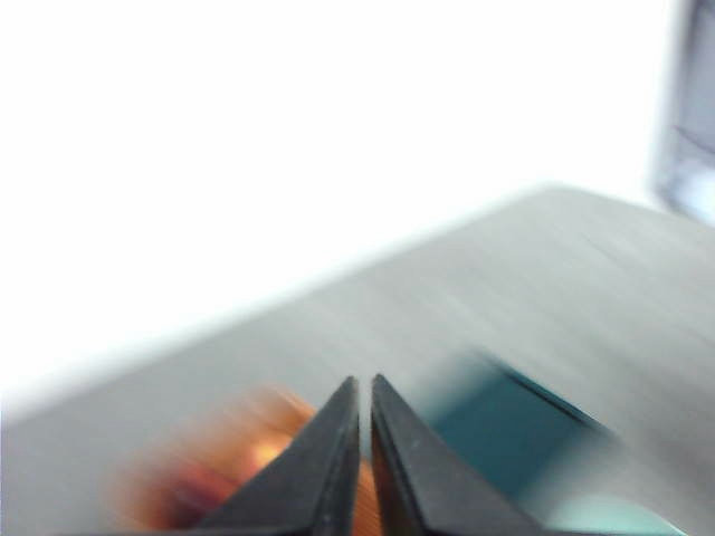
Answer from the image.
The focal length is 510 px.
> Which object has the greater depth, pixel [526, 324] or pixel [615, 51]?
Pixel [615, 51]
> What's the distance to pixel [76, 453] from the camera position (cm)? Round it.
Roughly 57 cm
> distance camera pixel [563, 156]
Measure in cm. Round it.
Roughly 119 cm
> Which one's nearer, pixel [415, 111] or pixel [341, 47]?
Pixel [341, 47]
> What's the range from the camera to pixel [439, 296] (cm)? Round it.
Roughly 80 cm
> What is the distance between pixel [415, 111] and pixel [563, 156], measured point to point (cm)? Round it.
Roughly 48 cm
